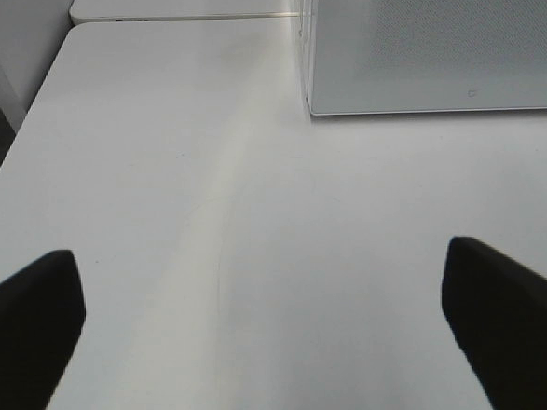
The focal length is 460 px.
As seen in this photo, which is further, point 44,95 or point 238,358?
point 44,95

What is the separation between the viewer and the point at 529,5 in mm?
429

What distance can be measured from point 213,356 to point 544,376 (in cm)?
31.1

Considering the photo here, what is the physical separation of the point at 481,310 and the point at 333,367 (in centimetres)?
27.4

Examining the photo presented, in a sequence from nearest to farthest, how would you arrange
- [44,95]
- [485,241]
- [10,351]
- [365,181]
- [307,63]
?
1. [10,351]
2. [485,241]
3. [365,181]
4. [307,63]
5. [44,95]

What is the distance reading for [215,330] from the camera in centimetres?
38.3

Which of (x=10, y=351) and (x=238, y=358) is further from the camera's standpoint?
(x=238, y=358)

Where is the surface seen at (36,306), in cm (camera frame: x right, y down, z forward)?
(-5.1, 2.2, 10.0)

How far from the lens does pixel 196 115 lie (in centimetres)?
55.4

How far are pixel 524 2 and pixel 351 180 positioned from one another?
0.23 metres

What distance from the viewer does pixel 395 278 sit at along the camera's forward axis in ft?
1.34

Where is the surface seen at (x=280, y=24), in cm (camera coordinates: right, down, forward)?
(1.1, -26.8, 67.5)

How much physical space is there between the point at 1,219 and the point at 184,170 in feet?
0.61

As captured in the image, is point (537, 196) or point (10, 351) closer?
point (10, 351)

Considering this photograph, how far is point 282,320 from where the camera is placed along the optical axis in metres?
0.39

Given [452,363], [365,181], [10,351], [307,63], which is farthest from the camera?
[307,63]

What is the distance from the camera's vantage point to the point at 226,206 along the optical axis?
1.519 feet

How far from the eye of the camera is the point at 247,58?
2.050 feet

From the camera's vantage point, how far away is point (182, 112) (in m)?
0.56

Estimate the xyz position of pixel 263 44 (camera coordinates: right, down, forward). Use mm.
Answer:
(-15, -229, 645)

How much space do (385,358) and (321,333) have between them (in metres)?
0.05

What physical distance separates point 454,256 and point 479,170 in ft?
1.33

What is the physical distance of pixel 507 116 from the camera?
53.3cm
